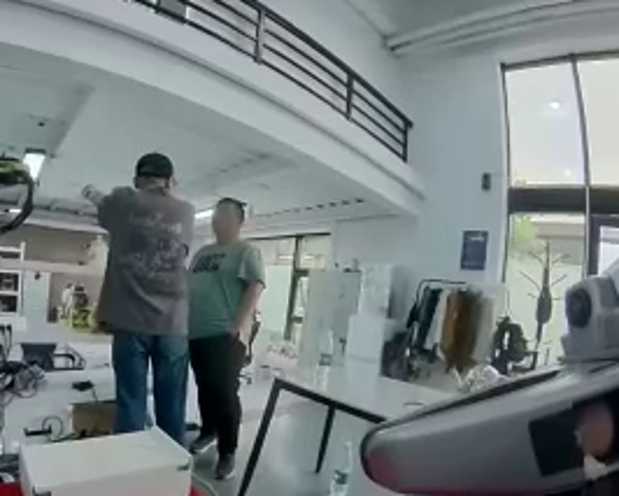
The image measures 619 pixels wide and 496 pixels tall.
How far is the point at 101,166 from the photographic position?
12.273ft

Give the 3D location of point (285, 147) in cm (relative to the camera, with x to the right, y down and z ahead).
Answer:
(-18.6, -83.9, 301.3)

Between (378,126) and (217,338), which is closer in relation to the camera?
(217,338)

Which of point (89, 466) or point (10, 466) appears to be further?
point (10, 466)

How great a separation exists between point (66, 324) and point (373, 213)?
4.059 meters

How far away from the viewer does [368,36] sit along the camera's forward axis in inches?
182.68

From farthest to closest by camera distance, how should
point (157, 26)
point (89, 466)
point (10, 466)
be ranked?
point (157, 26) > point (10, 466) > point (89, 466)

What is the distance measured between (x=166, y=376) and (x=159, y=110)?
1.902 meters

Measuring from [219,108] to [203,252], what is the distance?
1.052 metres

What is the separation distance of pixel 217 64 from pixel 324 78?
5.571ft

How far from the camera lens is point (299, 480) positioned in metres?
1.826

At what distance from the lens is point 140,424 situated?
1301mm

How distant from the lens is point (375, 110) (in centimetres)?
443.1

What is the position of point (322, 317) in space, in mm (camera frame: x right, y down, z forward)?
(194, 946, 4837)

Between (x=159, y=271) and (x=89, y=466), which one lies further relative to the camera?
(x=159, y=271)

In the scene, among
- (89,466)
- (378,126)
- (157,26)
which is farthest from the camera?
(378,126)

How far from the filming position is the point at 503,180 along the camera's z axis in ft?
13.791

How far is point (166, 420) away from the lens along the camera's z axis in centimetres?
140.9

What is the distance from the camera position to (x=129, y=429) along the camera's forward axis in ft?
4.133

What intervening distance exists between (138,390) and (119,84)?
1875 mm

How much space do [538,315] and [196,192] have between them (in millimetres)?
4006

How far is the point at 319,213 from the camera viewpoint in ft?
18.091

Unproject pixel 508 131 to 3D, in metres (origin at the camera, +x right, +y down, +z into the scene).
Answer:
(2.531, -1.537, 4.482)
